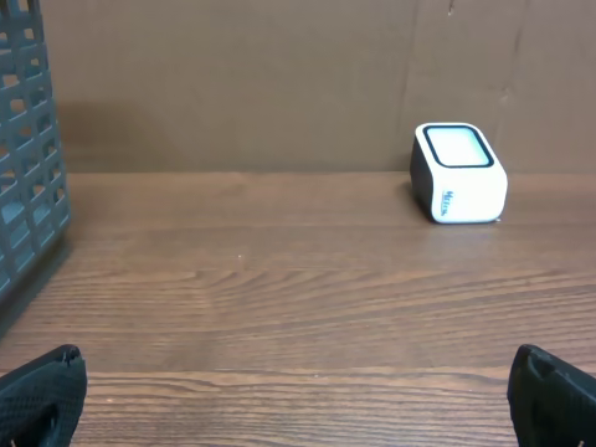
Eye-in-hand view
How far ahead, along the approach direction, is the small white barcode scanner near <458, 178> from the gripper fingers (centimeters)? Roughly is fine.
37

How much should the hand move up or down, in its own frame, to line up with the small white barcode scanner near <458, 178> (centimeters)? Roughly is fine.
8 down

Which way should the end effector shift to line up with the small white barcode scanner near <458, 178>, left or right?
right

